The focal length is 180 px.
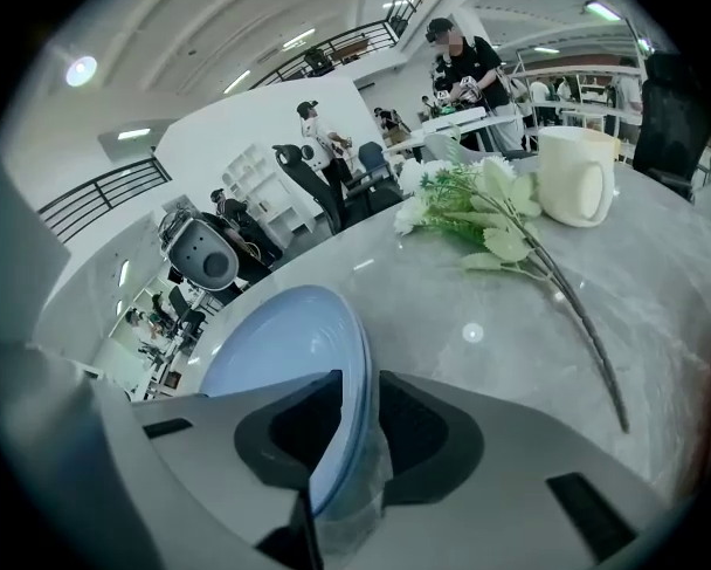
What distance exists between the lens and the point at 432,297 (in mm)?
153

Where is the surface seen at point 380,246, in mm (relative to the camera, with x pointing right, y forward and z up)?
(37, 252, 57)

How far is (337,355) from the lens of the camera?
0.457 ft

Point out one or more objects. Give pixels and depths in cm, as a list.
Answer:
- flowers (481, 207): 13.7 cm

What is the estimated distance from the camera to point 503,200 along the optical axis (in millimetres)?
128

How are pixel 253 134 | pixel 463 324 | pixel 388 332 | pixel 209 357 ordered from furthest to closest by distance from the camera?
pixel 253 134, pixel 209 357, pixel 388 332, pixel 463 324

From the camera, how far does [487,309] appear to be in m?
0.118

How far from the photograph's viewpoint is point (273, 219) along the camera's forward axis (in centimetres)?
295.8

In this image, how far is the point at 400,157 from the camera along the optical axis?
244.1cm

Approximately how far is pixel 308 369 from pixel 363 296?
0.097m

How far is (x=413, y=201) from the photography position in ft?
0.677

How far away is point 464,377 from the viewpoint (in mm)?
98

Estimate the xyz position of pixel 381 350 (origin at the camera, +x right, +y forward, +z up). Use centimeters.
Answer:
(2.3, 14.5, -5.6)

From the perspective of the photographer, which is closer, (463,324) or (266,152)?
(463,324)

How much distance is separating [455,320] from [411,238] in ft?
0.443

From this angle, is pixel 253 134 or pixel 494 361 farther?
pixel 253 134

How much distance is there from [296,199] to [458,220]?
342.9cm

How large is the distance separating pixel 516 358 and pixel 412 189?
0.619ft
